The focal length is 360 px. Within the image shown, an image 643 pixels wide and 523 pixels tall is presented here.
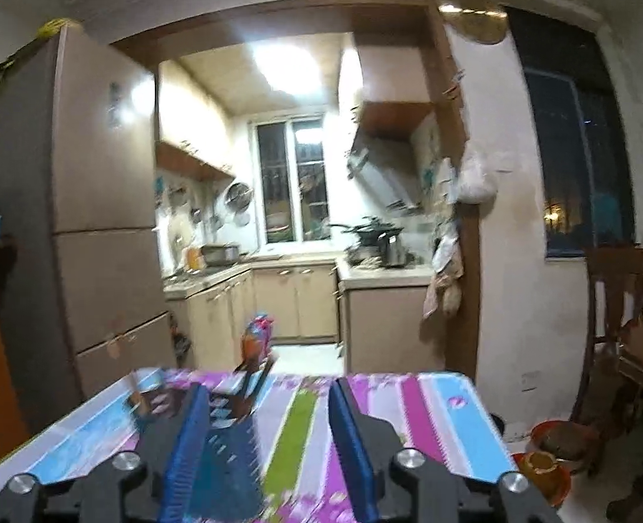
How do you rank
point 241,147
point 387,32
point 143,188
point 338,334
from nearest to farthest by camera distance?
point 143,188, point 387,32, point 338,334, point 241,147

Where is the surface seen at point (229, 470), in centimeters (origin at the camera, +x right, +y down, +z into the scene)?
(-8.9, 21.2, 31.4)

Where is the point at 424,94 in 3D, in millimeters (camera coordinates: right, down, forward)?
(549, -867, 1678)

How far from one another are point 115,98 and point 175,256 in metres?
1.85

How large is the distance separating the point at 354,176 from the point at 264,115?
45.03 inches

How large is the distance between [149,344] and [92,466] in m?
0.88

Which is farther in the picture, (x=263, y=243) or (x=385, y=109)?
(x=263, y=243)

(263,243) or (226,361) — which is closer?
(226,361)

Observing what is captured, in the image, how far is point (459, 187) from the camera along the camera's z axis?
1395 millimetres

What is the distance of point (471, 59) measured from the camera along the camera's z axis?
54.15 inches

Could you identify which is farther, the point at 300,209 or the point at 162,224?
the point at 300,209

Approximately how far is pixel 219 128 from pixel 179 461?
135.33 inches

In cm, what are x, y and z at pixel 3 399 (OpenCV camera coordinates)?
(-95.4, 39.5, 71.5)

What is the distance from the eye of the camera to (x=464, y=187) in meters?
1.38

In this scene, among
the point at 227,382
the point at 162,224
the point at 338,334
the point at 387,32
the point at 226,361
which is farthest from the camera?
the point at 338,334

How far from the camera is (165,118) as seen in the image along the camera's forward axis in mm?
1932

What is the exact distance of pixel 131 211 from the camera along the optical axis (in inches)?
46.09

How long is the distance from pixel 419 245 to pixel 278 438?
2.08 metres

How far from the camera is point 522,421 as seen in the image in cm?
151.2

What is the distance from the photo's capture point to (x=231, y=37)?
1.57 m

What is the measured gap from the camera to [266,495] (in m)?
0.37

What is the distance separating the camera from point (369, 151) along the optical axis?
2.35m

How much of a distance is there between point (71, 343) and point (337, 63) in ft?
8.63
